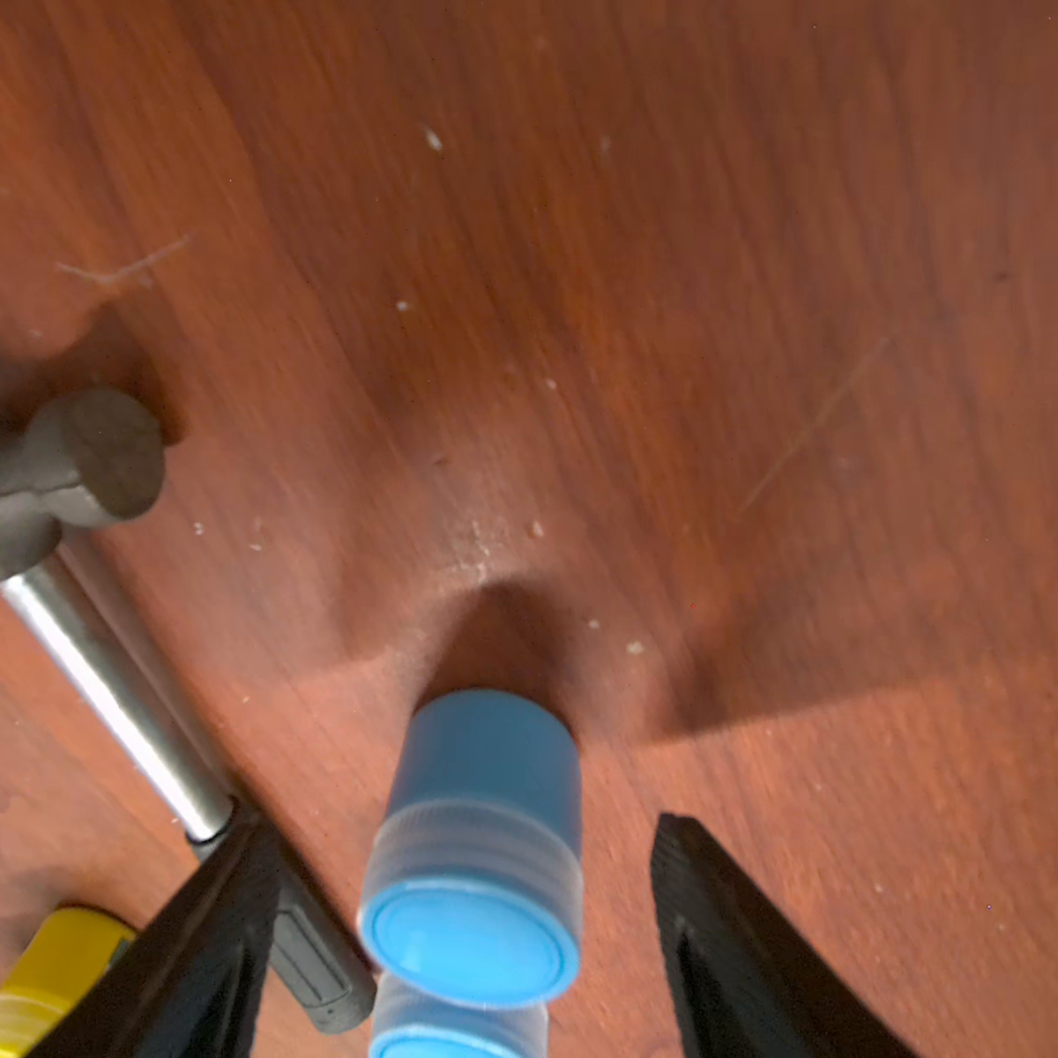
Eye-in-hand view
Give a pixel on a blue can, and its distance along the optical axis in millimeters. Write 'can't see it' for anything that's not in the picture.

(480, 826), 82 mm

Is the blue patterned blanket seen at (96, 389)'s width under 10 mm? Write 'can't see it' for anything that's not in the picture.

can't see it

